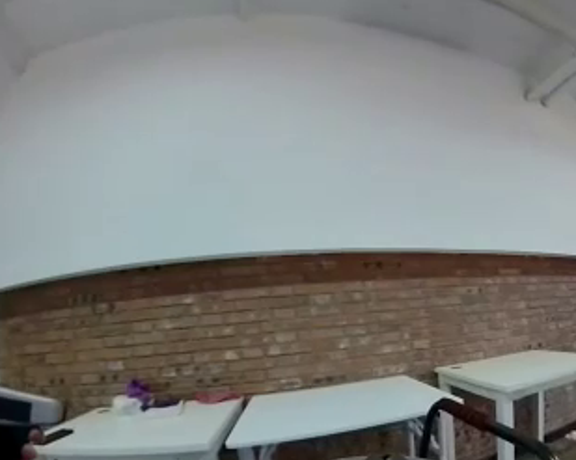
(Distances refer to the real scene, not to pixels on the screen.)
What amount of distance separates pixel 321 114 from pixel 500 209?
1.17 metres

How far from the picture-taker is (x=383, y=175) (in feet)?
4.83

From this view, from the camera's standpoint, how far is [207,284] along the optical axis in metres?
1.44

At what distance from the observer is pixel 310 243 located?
135.2 cm

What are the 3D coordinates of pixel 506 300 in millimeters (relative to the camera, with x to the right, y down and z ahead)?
(1327, 369, 1358)

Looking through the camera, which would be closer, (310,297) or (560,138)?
(310,297)

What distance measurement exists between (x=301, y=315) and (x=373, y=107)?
123.9 centimetres

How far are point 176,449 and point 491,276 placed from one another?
1.79 metres

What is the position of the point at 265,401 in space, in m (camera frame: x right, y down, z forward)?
(-0.140, 0.736, 1.126)

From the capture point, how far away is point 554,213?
1.42 metres

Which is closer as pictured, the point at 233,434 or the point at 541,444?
the point at 541,444

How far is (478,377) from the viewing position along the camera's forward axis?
2.990ft

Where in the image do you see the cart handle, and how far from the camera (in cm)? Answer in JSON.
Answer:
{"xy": [506, 434], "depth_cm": 30.6}

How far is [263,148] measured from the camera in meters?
1.52

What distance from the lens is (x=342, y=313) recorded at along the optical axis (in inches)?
53.81

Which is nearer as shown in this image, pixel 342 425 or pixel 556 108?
pixel 342 425

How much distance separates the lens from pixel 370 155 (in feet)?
4.96

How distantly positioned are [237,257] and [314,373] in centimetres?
68.9
